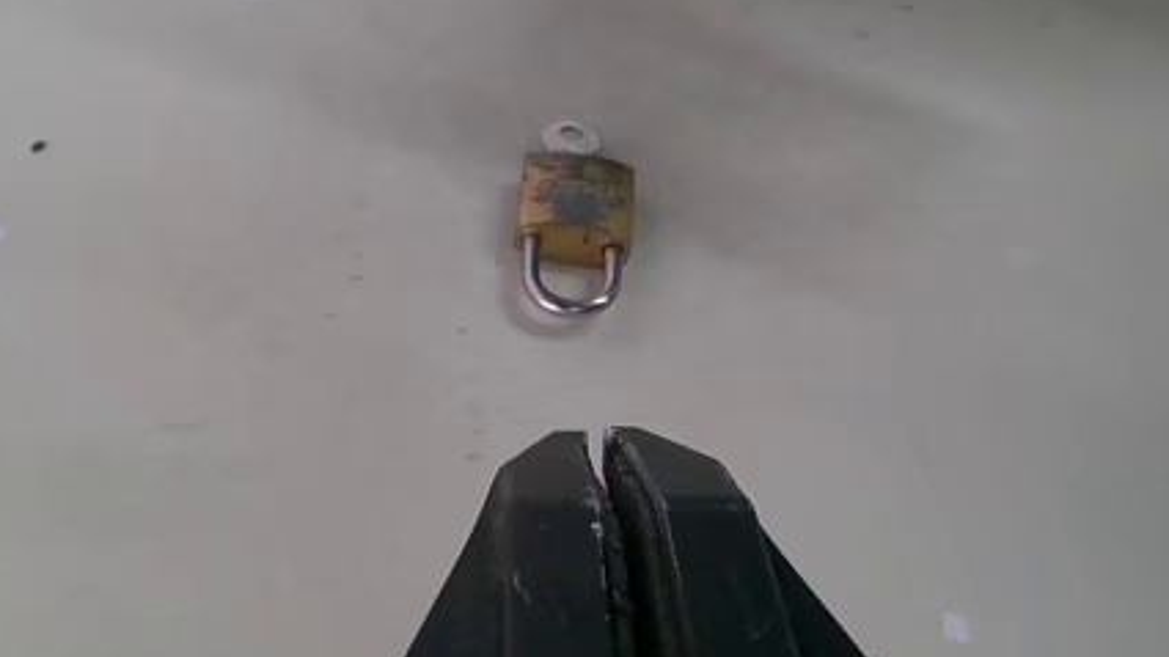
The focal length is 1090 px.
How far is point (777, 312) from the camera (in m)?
0.216
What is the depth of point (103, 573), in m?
0.167
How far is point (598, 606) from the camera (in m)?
0.069
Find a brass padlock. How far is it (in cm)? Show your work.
Position in the image: (578, 193)
Opposite edges: (520, 216), (632, 224)
Apparent size = √((632 - 520)² + (224 - 216)²) = 112 px
Actual size ≈ 2.2 cm
Depth = focal length · actual size / apparent size = 1090 · 2.2 / 112 = 21.4 cm
